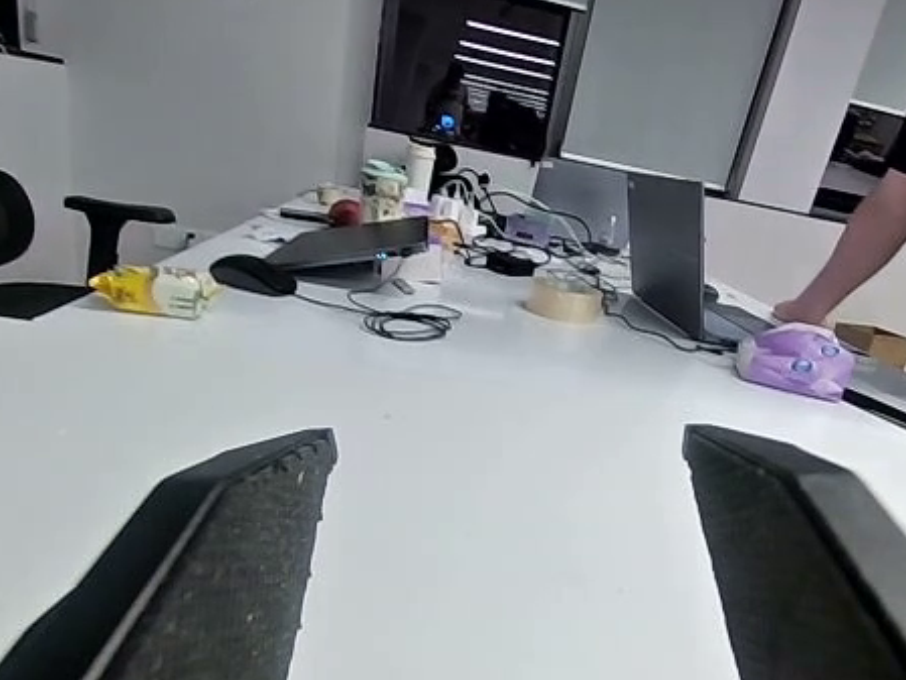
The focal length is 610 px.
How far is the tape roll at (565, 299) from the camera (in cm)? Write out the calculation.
Real span ≈ 10.6 cm
Opposite edges: (534, 287), (601, 307)
Span in the image = √((601 − 534)² + (307 − 287)²) = 70 px
Distance from the camera = focal length × real span / span in the image = 610 × 10.6 / 70 = 92.4 cm
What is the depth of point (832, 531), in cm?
6.4
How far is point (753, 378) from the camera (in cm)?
78.4
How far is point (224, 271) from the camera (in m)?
0.73
